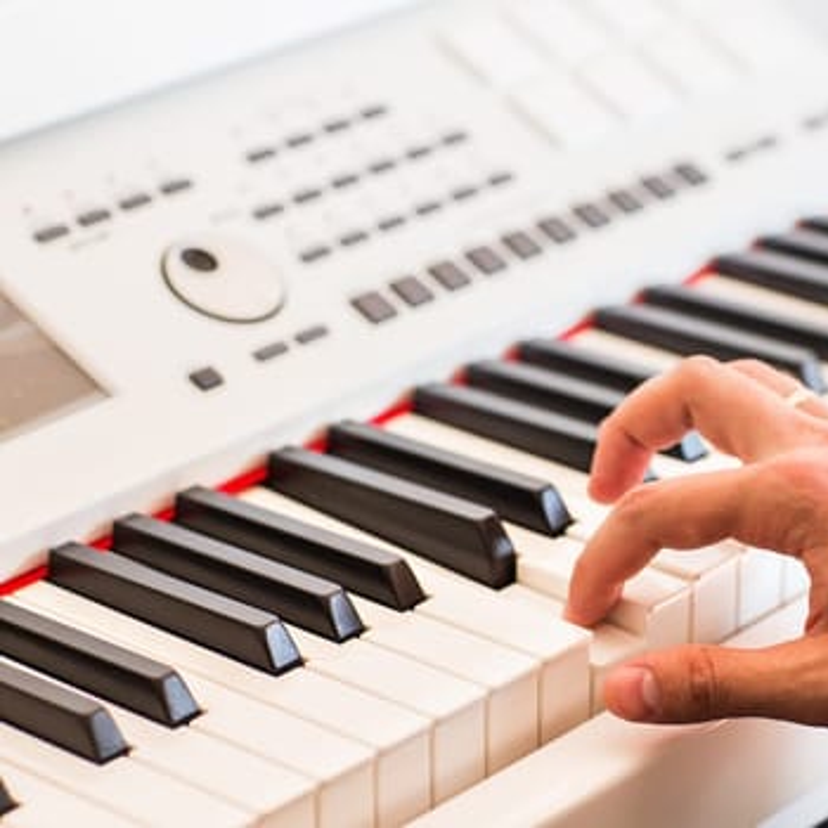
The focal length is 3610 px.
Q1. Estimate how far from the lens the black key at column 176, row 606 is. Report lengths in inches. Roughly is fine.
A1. 43

